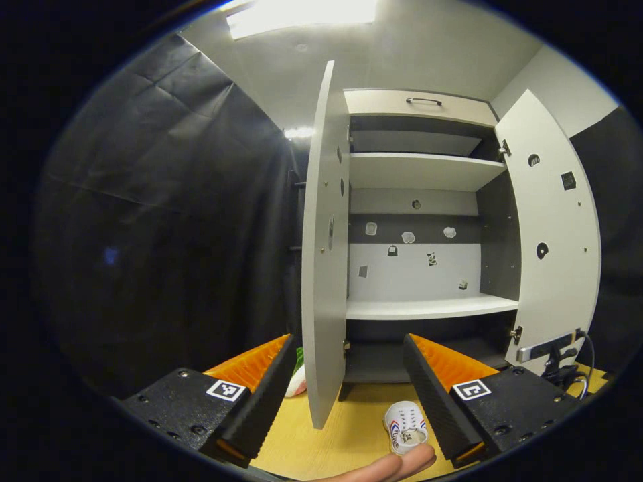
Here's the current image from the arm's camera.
Tell me the distance from the camera to point (207, 172). -> 59.8 centimetres
Am I right that point (286, 246) is closer to the camera than point (171, 193), or not? -> No
Check whether the distance from the camera to point (482, 229) exceeds 130 centimetres. -> No
Now find how far point (207, 172) is from point (482, 229). -> 96.2 centimetres
Which of point (307, 207) and point (510, 145) is the camera farther from? -> Point (510, 145)
Guess how far point (481, 167) is from the lens. -> 45.3 centimetres
